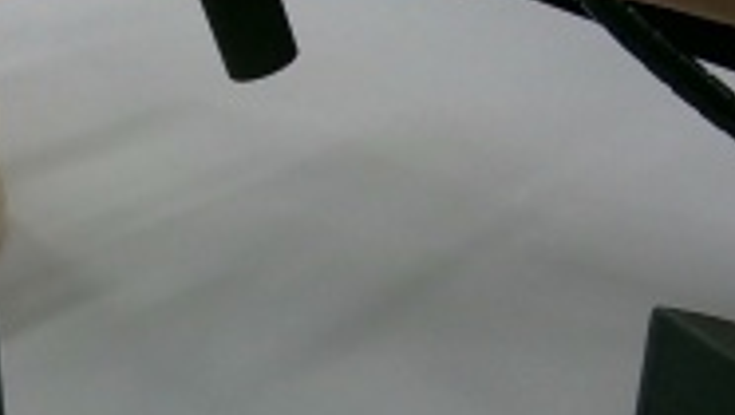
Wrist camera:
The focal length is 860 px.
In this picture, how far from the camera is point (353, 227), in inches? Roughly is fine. Point (353, 227) appears at a camera distance of 13 inches.
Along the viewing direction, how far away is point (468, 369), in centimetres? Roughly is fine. Measured from the camera, point (468, 369) is 28 centimetres away.
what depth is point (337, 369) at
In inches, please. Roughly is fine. The distance between the lens and point (337, 369) is 11 inches.
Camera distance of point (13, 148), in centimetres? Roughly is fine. The range from the camera to point (13, 148) is 35 centimetres.
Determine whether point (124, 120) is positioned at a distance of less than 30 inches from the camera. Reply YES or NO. YES
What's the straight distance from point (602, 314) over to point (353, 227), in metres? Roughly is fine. The direct distance between point (602, 314) and point (353, 227) works out to 0.10 metres.
